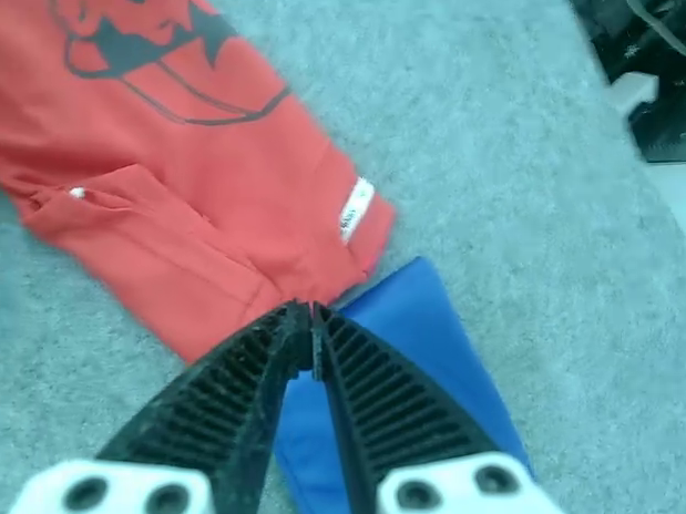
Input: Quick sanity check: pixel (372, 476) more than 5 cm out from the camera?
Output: Yes
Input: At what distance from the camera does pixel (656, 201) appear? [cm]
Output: 40.4 cm
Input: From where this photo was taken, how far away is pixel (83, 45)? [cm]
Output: 25.1 cm
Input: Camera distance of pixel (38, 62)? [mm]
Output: 244 mm
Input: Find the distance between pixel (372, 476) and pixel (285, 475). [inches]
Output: 8.9 in
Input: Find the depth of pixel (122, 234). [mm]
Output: 260 mm
